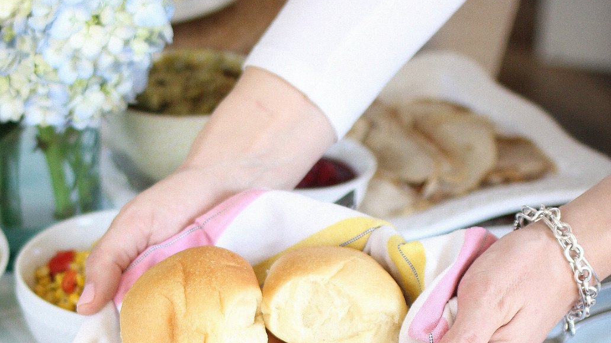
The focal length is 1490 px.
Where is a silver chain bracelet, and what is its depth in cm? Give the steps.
Position in the image: (570, 257)
Edges: (542, 206), (589, 311)
Size in the image = sqrt((589 - 542)**2 + (311 - 206)**2) = 115 px
Actual size ~ 5.9 cm
Distance = focal length * actual size / size in the image = 1490 * 5.9 / 115 = 76.4 cm
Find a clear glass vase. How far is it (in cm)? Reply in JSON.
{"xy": [26, 175], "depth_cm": 96.7}
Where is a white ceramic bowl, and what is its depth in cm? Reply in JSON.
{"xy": [37, 255], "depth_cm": 89.7}
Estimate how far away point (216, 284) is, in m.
0.71
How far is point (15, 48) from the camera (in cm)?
83.9
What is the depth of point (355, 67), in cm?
89.8
